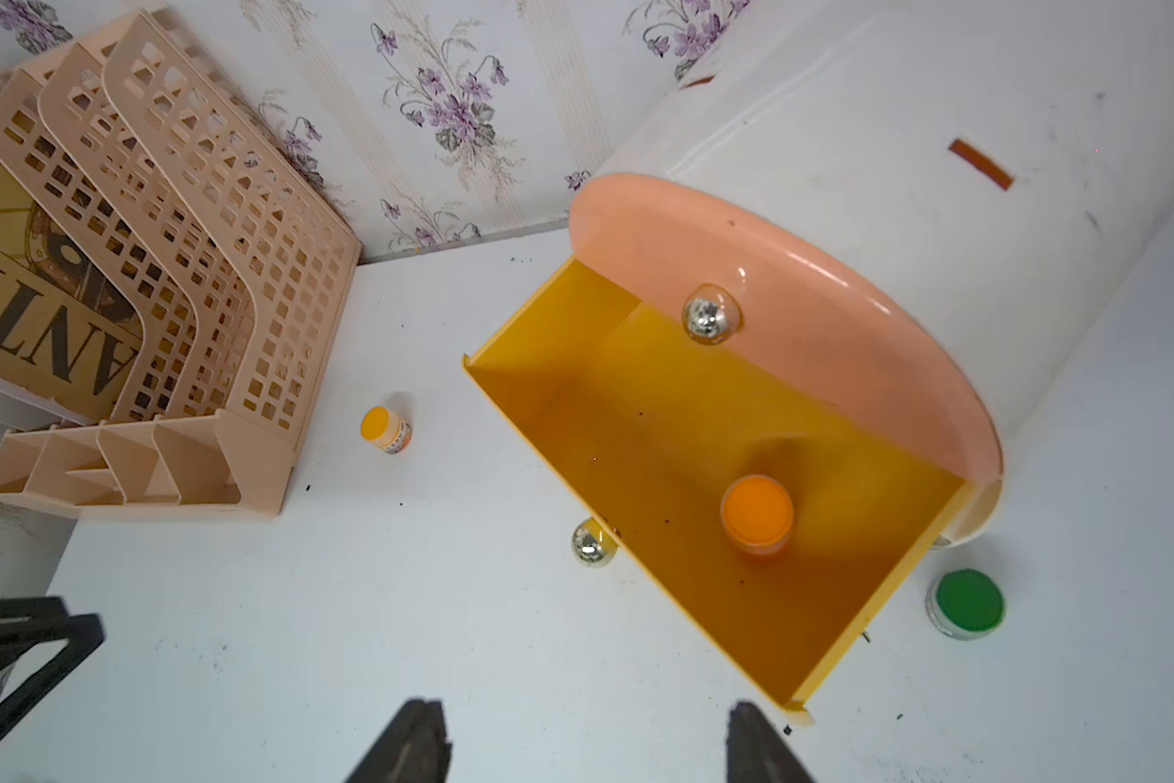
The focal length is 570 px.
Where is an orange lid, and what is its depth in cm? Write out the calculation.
Pixel: (756, 507)
Edge pixels: (721, 513), (794, 513)
Span in pixels = 794 - 721 = 73 px
Real span ≈ 3.3 cm
Depth = focal length * real span / span in pixels = 570 * 3.3 / 73 = 25.8 cm
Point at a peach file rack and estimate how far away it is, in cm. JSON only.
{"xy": [219, 210], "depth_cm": 51.4}
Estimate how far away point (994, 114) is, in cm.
19.0
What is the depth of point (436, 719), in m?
0.096
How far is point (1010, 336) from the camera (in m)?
0.188
